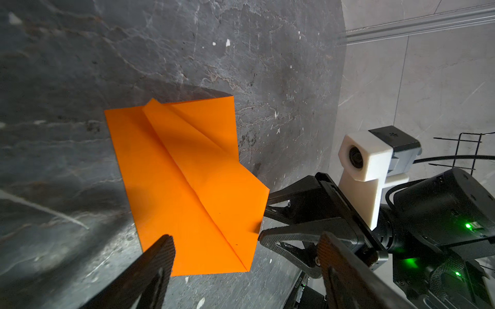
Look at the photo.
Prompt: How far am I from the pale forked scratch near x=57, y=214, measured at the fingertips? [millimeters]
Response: ~86 millimeters

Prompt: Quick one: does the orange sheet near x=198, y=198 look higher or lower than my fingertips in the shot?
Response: Higher

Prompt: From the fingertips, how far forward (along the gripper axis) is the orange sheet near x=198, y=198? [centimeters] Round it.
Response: ~4 centimeters

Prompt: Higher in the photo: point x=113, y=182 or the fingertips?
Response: Point x=113, y=182

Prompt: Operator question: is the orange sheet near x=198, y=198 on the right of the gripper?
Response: No

